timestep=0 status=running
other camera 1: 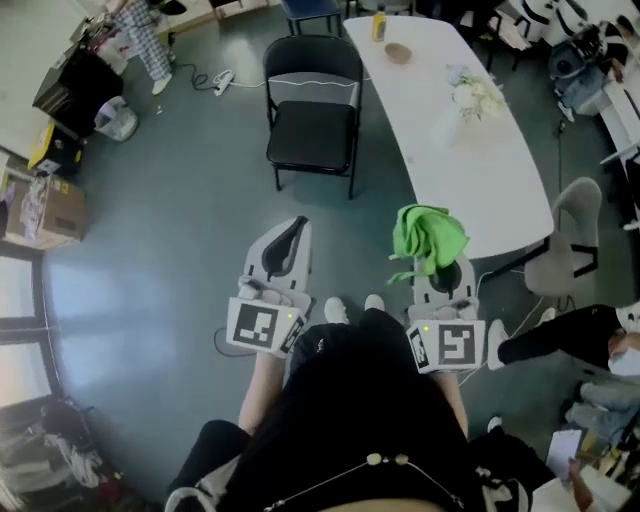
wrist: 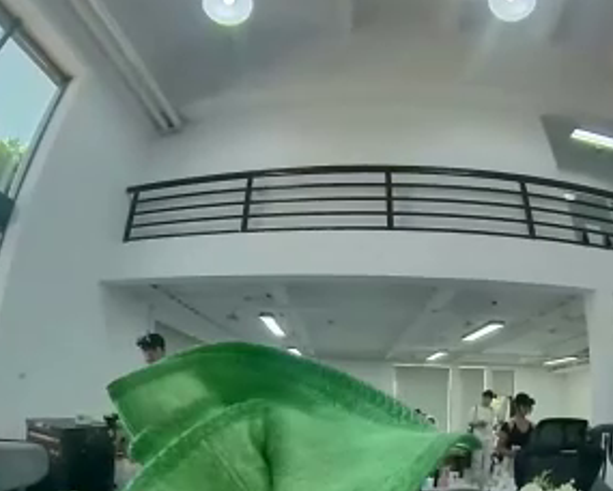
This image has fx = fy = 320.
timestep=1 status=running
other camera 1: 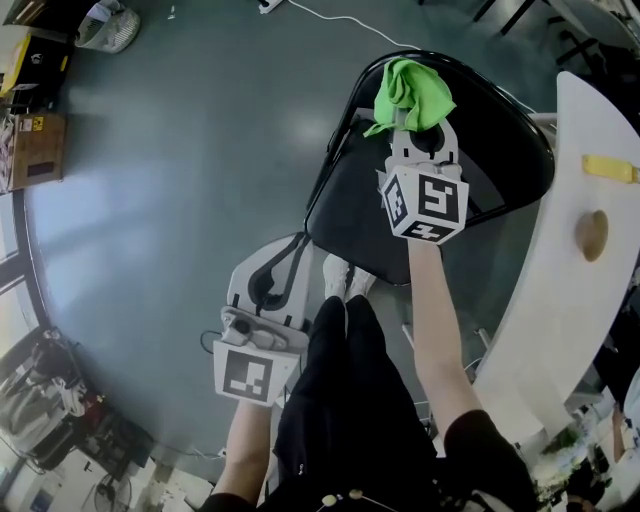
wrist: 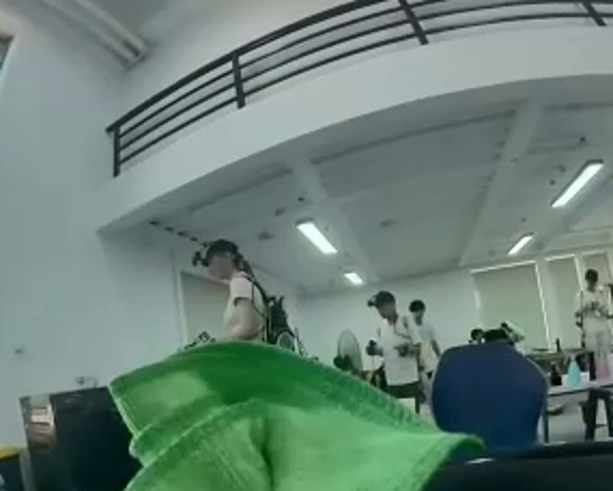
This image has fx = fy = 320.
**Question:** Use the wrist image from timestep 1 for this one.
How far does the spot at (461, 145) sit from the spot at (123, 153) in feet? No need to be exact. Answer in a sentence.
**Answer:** Going straight from the spot at (123, 153) to the spot at (461, 145) covers 11 feet.

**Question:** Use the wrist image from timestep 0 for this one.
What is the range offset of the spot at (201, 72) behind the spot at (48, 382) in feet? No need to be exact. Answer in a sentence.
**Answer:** The additional distance from the camera to the spot at (201, 72), beyond the spot at (48, 382), is 6 feet.

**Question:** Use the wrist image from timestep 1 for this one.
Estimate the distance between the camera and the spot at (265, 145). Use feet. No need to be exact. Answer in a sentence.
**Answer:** The distance between the lens and the spot at (265, 145) is 8 feet.

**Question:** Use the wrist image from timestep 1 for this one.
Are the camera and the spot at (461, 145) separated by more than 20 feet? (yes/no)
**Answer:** no

